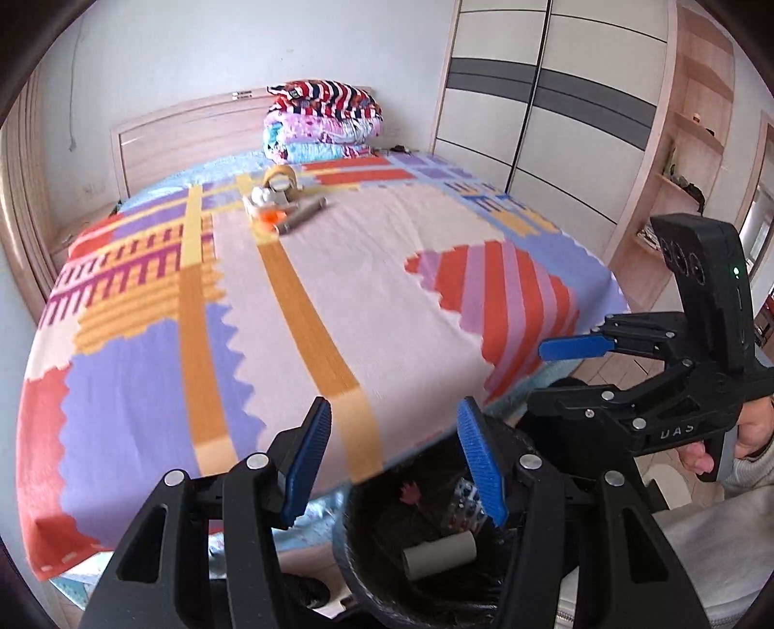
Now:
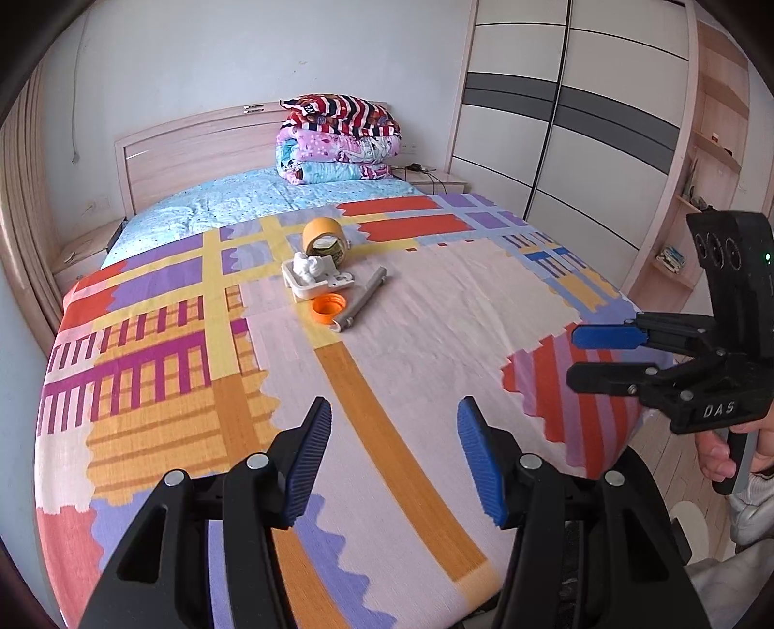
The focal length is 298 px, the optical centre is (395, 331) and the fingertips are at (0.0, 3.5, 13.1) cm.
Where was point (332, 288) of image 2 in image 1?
[278, 208]
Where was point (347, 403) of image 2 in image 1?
[272, 275]
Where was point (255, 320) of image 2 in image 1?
[219, 233]
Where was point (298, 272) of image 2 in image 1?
[255, 200]
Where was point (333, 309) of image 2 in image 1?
[277, 223]
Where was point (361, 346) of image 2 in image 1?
[292, 243]
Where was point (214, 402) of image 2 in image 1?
[178, 279]
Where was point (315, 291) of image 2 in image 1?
[264, 209]
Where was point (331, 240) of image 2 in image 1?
[283, 178]
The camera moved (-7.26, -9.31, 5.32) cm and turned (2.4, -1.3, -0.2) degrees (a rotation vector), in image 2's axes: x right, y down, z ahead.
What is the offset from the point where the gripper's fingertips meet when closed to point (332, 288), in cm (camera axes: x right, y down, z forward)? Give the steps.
In image 1: (278, 208)
Lens distortion: too large to triangulate
Depth ≈ 27.1 cm
Right of the camera ≈ -5.9 cm
Down from the camera ≈ -4.0 cm
Offset = (right, down, depth) − fingertips = (-5.9, -4.0, 27.1) − (0.0, 3.5, 13.1) = (-5.9, -7.5, 14.0) cm
Between the fingers? no
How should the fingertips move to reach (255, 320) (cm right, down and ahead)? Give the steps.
In image 1: (219, 233)
Lens distortion: too large to triangulate
Depth ≈ 24.7 cm
Right of the camera ≈ -12.6 cm
Down from the camera ≈ -1.0 cm
Offset = (right, down, depth) − fingertips = (-12.6, -1.0, 24.7) − (0.0, 3.5, 13.1) = (-12.6, -4.5, 11.6) cm
Between the fingers? no
